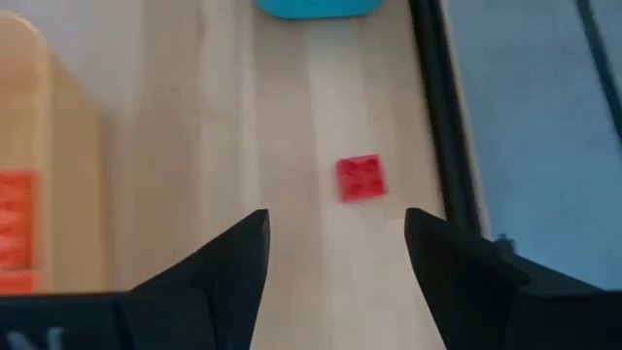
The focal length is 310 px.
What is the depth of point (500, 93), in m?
1.293
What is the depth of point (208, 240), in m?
0.241
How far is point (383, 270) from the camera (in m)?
0.250
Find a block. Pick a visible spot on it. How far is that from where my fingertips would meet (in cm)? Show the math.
Where the fingertips would meet: pixel (343, 227), depth ≈ 10.9 cm
Block: pixel (360, 180), depth ≈ 24.3 cm
Forward = object depth - fingertip depth = 24.3 - 10.9 = 13.4 cm
Right of the fingertips ≈ 2.6 cm
Down from the fingertips ≈ -1.3 cm
Straight-line distance = √(forward² + right² + down²) = √(13.4² + 2.6² + (-1.3)²) = 13.7 cm
